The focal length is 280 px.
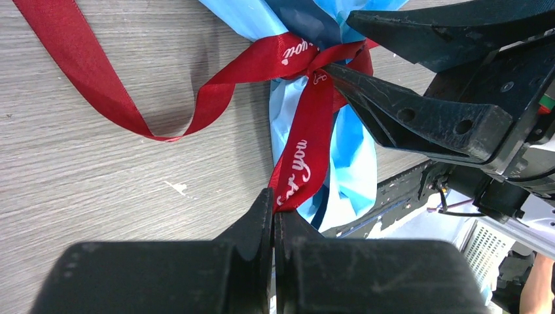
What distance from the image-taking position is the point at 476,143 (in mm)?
117

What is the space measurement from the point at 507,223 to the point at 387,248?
88.7cm

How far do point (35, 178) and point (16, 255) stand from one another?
0.195 ft

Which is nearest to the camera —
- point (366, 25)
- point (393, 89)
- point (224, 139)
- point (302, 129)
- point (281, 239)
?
point (281, 239)

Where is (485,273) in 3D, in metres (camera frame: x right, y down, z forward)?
(0.678, 0.377, 0.913)

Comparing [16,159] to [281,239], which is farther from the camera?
[16,159]

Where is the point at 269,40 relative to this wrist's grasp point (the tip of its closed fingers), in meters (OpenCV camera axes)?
(-0.002, -0.086, 0.014)

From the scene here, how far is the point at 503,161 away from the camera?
4.77 inches

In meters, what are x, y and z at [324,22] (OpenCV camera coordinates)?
(0.028, -0.080, 0.166)

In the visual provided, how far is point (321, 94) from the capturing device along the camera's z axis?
160 mm

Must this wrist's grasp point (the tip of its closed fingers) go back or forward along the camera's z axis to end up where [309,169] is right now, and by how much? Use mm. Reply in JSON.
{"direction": "back", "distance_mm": 31}

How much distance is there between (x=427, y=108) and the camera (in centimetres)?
14.3

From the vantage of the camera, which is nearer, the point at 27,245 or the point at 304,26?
the point at 304,26

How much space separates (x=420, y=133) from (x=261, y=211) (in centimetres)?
9.1

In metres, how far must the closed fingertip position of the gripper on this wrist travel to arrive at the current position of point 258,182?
0.142

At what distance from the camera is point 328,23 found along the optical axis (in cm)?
16.6

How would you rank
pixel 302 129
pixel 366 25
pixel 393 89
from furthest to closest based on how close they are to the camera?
pixel 366 25 → pixel 393 89 → pixel 302 129

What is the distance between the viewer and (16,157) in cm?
16.8

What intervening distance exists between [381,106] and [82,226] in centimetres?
22.4

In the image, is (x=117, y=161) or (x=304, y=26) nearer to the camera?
(x=304, y=26)

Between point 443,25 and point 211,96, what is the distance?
156 millimetres

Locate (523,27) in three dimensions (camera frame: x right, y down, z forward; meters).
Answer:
(0.112, -0.059, 0.127)

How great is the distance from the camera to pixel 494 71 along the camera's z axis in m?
0.145

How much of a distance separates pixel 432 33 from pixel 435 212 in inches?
22.40

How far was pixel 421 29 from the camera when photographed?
0.162m

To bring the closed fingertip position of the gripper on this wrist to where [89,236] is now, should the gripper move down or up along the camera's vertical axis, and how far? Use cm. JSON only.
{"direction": "down", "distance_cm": 4.2}

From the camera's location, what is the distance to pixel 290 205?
10.9 cm
